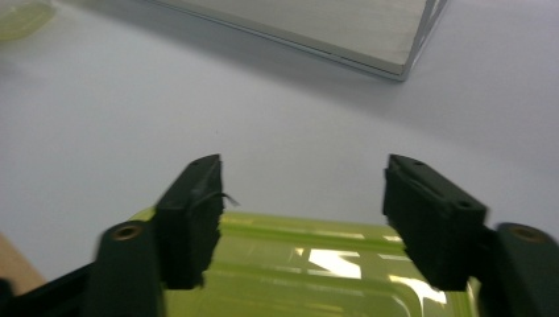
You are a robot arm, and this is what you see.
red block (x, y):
not in the image
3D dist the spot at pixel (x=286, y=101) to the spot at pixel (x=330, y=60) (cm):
5.8
